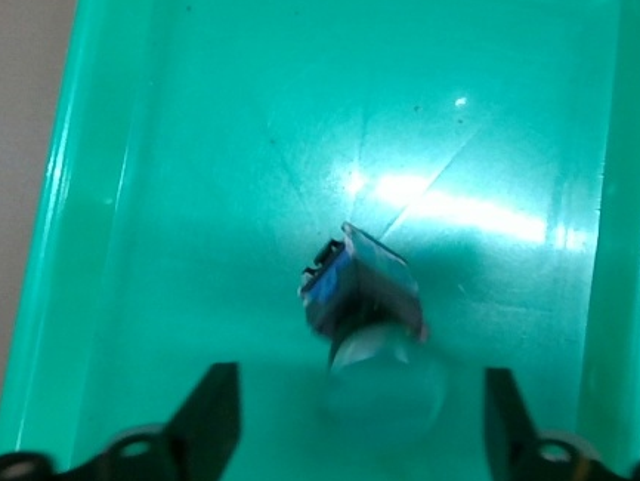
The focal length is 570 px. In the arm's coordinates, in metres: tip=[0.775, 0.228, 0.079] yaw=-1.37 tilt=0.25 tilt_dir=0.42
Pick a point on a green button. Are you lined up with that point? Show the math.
Green button: pixel (362, 301)
Where the gripper would land: (374, 373)
Error right in the picture ~ -0.004 m
Error up in the picture ~ 0.024 m
Picture right, in the arm's axes = (cos(yaw), sin(yaw)) = (cos(-1.37), sin(-1.37)) = (0.199, -0.980)
Picture up, in the arm's axes = (-sin(yaw), cos(yaw)) = (0.980, 0.199)
Move = error right * picture right + error up * picture up = -0.004 * (0.199, -0.980) + 0.024 * (0.980, 0.199) = (0.023, 0.009) m
Target = tip + move = (0.775, 0.228) + (0.023, 0.009) = (0.798, 0.237) m
Distance to move = sqrt(0.023**2 + 0.009**2) = 0.025 m
Lined up (within 0.02 m)? 0.025 >= 0.02, so no
